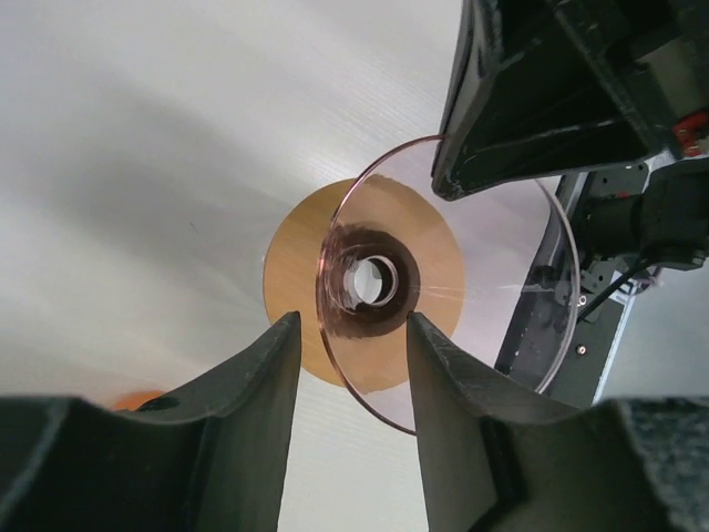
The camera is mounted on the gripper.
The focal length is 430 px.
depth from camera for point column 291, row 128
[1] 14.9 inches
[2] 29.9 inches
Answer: [1] 14.9 inches
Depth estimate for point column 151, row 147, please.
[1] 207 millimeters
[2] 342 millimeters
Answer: [2] 342 millimeters
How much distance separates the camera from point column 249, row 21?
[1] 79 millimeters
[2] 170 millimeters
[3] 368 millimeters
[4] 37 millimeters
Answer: [3] 368 millimeters
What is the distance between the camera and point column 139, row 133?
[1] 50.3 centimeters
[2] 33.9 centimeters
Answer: [2] 33.9 centimeters
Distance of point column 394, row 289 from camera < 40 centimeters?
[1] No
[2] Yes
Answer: [2] Yes
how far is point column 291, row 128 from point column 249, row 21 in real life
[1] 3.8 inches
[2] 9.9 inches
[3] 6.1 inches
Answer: [1] 3.8 inches
